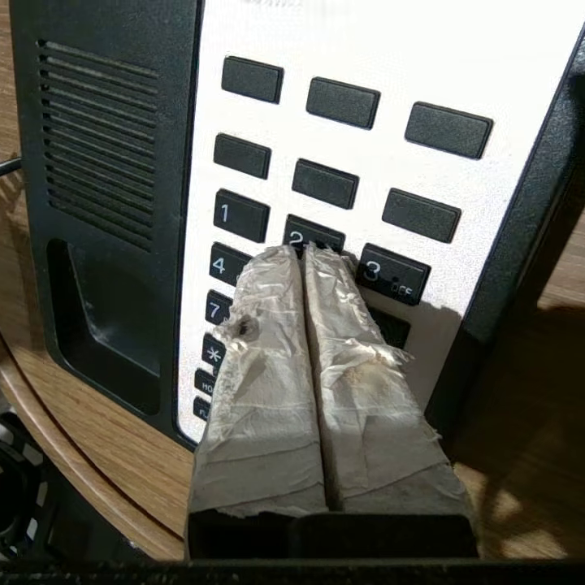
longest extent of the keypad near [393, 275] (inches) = 0.6
